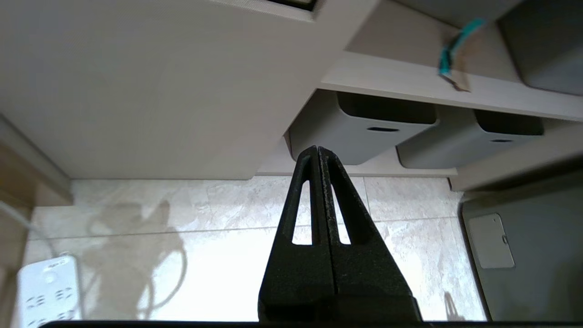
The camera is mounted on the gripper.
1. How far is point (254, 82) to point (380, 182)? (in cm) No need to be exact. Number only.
69
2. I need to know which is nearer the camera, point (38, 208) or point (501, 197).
point (38, 208)
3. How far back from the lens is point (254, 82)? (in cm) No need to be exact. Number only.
39
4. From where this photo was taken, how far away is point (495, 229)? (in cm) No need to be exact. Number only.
90
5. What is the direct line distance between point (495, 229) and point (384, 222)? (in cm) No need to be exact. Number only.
34
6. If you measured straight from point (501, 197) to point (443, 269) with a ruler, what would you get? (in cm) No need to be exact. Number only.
29
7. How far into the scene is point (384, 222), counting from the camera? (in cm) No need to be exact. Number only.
93
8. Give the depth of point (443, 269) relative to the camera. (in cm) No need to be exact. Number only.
94
